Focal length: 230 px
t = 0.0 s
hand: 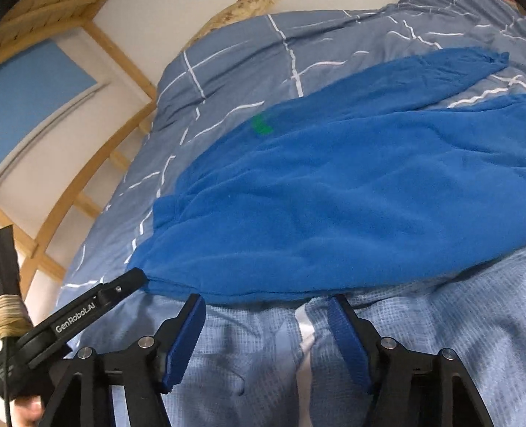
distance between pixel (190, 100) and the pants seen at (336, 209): 78.5 centimetres
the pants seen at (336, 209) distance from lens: 13.8 centimetres
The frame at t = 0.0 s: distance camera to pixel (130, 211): 46.1 centimetres
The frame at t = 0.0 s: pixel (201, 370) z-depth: 11.5 centimetres
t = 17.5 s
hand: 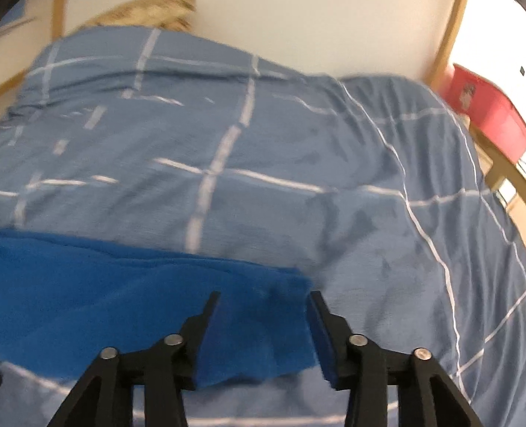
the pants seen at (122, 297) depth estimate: 14.3 centimetres
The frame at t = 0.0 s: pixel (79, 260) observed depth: 48.5 centimetres
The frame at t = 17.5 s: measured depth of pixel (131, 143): 29.3 centimetres
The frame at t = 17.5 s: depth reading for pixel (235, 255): 23.3 centimetres
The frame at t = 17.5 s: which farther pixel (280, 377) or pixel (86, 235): pixel (86, 235)
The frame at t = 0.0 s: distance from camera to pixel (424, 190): 11.4 centimetres
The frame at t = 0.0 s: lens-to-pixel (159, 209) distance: 28.2 centimetres
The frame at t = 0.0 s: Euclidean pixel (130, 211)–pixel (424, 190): 52.9 centimetres
